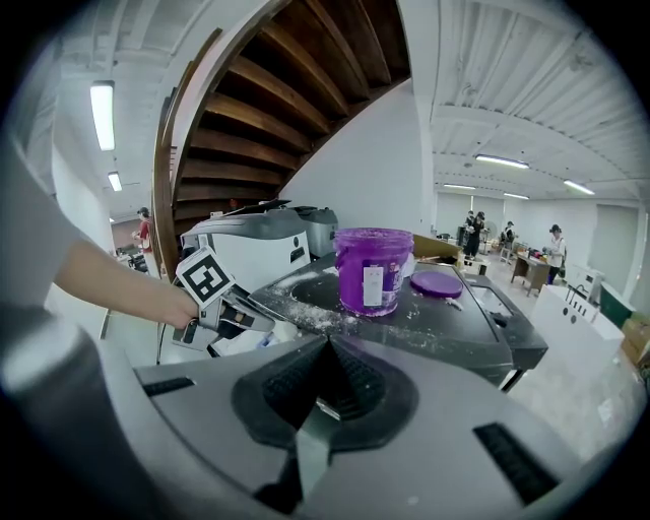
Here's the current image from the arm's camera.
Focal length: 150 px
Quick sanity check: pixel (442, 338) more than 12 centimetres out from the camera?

Yes

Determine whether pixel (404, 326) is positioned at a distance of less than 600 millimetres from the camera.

Yes

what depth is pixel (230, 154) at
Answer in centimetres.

About 99.7 centimetres

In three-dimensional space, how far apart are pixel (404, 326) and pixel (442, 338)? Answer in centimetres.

About 7.3 centimetres

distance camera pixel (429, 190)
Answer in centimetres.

About 157.5 centimetres

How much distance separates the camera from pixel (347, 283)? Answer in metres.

About 0.310 metres

